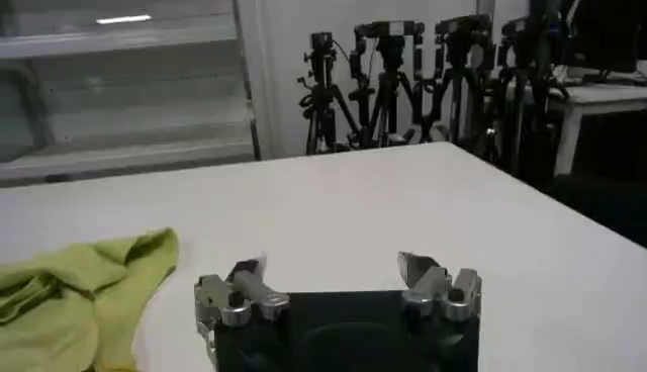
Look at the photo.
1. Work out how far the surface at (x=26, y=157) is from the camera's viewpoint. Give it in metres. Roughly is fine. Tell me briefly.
That's 1.2 m.
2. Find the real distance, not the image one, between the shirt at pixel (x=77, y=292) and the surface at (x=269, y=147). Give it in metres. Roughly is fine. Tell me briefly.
Around 1.3 m, point to point.
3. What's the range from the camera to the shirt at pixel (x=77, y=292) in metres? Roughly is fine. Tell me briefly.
Approximately 0.3 m.
